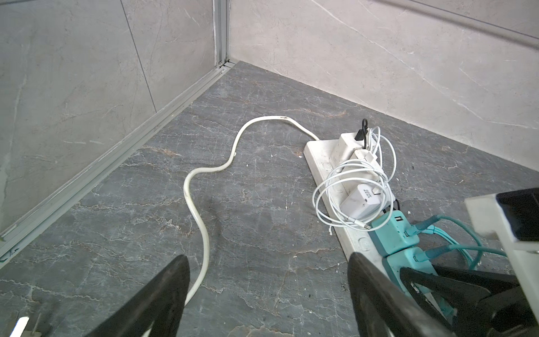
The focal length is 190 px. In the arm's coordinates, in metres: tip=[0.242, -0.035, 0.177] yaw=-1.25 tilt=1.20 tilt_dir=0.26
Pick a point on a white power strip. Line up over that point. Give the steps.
White power strip: at (354, 240)
Going straight down, the gripper lands at: (242, 309)
Offset right in the image: about 0.146 m
Offset up in the image: about 0.071 m
Image right, in the arm's axes = (cos(yaw), sin(yaw)) = (cos(-1.25), sin(-1.25)) = (0.315, -0.949)
Image up, in the arm's axes = (-sin(yaw), cos(yaw)) = (0.949, 0.315)
Move = offset right * image right + offset up * image up = 0.146 * (0.315, -0.949) + 0.071 * (0.949, 0.315) = (0.113, -0.116) m
Target = tip + move = (0.242, -0.035) + (0.113, -0.116) = (0.355, -0.151) m
Distance to move = sqrt(0.113^2 + (-0.116)^2) = 0.162 m
Lined up already (within 0.02 m)? 0.162 >= 0.02, so no
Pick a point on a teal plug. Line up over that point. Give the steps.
Teal plug: at (390, 238)
Going straight down, the gripper lands at: (242, 309)
Offset right in the image: about 0.174 m
Offset up in the image: about 0.063 m
Image right, in the arm's axes = (cos(yaw), sin(yaw)) = (cos(-1.25), sin(-1.25)) = (0.315, -0.949)
Image up, in the arm's axes = (-sin(yaw), cos(yaw)) = (0.949, 0.315)
Move = offset right * image right + offset up * image up = 0.174 * (0.315, -0.949) + 0.063 * (0.949, 0.315) = (0.115, -0.145) m
Target = tip + move = (0.242, -0.035) + (0.115, -0.145) = (0.357, -0.180) m
Distance to move = sqrt(0.115^2 + (-0.145)^2) = 0.185 m
Lined up already (within 0.02 m)? 0.185 >= 0.02, so no
